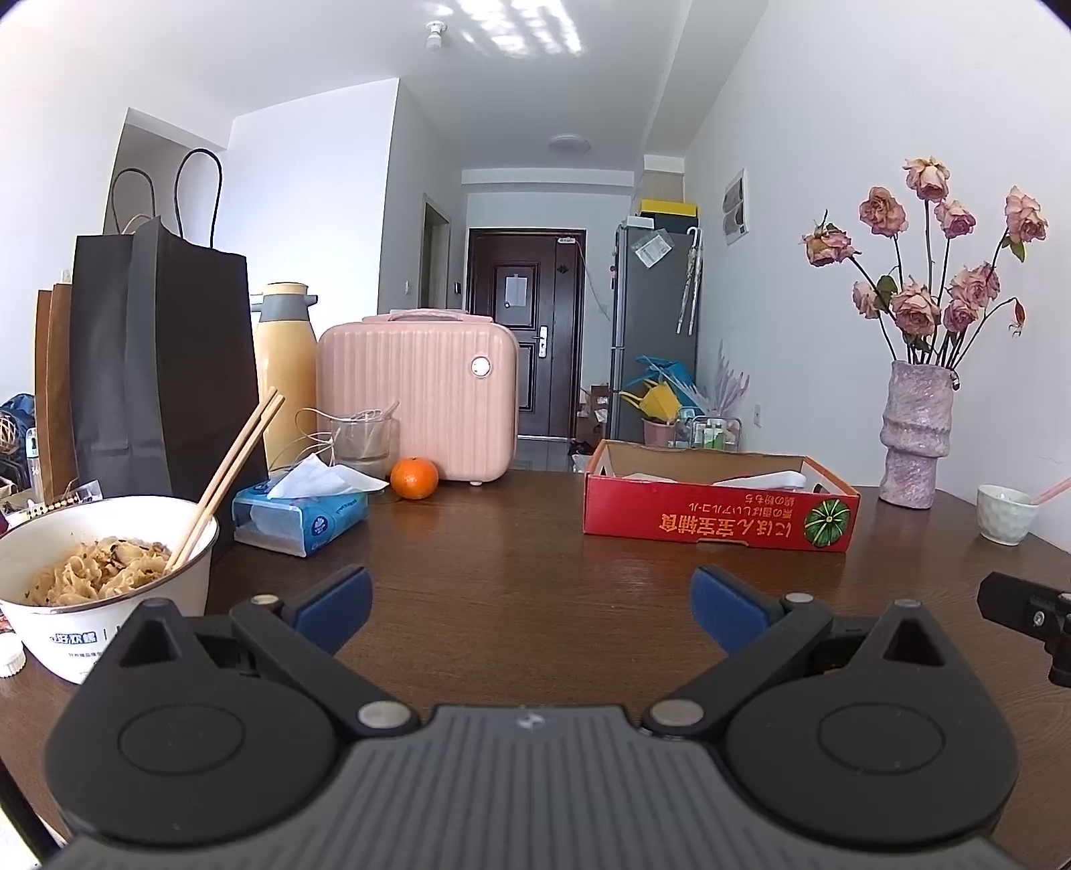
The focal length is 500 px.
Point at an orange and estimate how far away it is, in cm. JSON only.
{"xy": [414, 478], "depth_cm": 64.1}
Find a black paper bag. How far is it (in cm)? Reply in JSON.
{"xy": [160, 361], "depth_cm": 32.7}
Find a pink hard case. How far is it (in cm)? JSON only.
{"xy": [418, 395], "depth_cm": 69.6}
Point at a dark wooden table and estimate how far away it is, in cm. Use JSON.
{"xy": [522, 575], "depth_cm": 45.2}
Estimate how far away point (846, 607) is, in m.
0.38
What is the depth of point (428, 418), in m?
0.70
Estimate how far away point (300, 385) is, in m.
0.73
